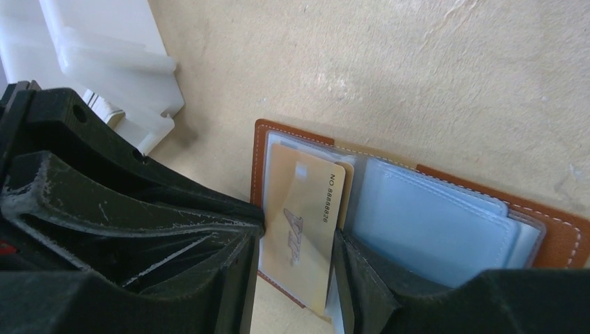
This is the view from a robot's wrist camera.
Are the gripper fingertips closer than 2 inches to the gold card marked VIP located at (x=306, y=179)? Yes or no?
Yes.
